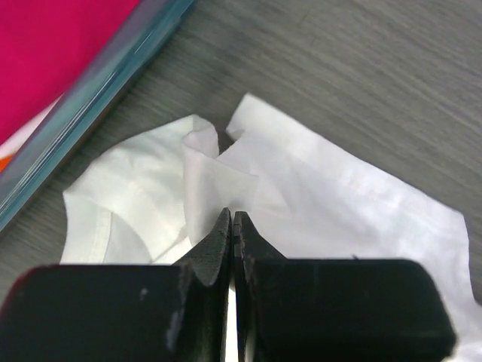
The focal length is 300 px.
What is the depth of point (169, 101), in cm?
20.2
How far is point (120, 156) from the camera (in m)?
0.191
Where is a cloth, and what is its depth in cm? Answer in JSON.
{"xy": [50, 38], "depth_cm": 13.5}
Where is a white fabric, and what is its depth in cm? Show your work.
Pixel: (153, 195)
Opposite edges: (93, 162), (467, 257)
Size in the image = √((467 − 93)² + (257 − 162)²) = 386 px
Actual size ≈ 27.1 cm
Depth = focal length × actual size / size in the image = 300 × 27.1 / 386 = 21.1 cm
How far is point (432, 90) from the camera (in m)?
0.200
